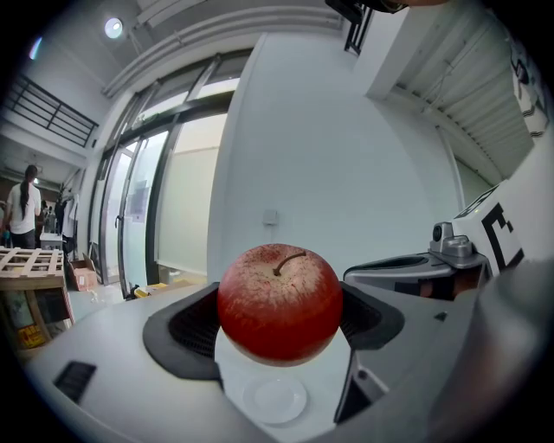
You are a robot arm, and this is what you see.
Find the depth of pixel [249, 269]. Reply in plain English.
Pixel [249, 269] has a depth from the camera of 0.091 m.

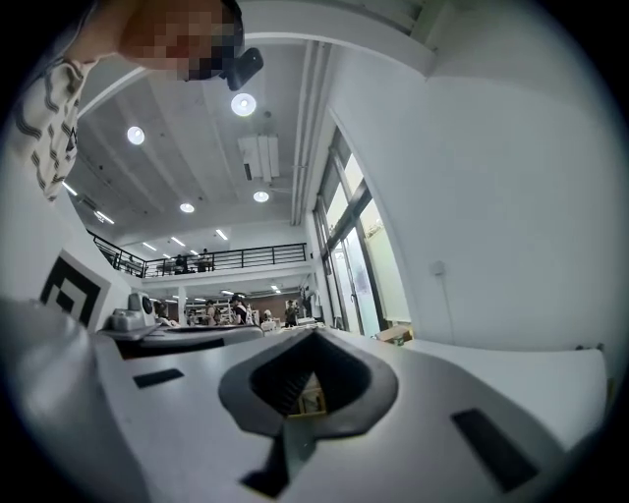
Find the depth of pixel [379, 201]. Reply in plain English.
Pixel [379, 201] has a depth from the camera of 1.368 m.

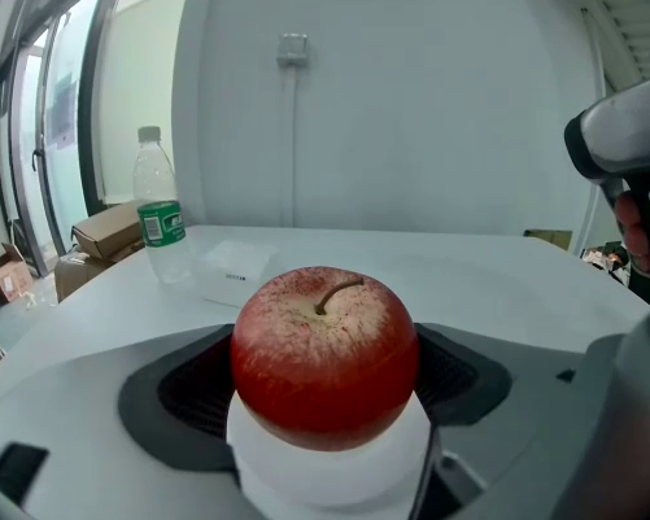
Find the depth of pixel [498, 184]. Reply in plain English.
Pixel [498, 184] has a depth from the camera of 0.510 m.

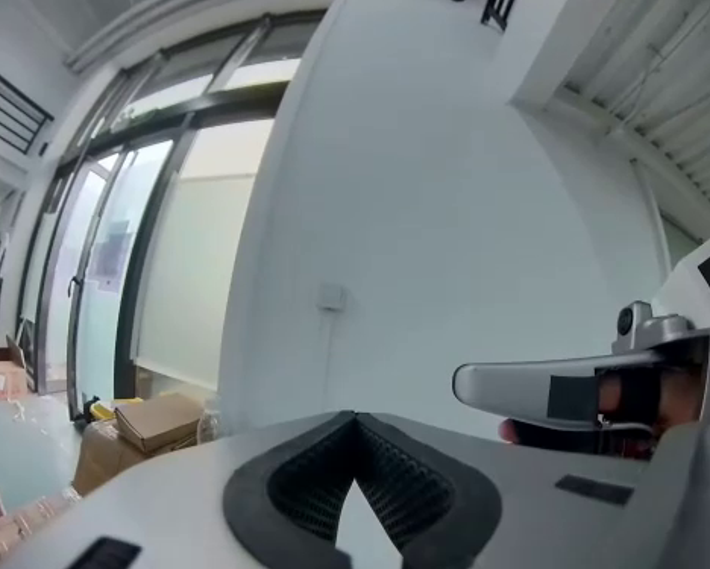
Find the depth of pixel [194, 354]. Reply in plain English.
Pixel [194, 354] has a depth from the camera of 1.052 m.

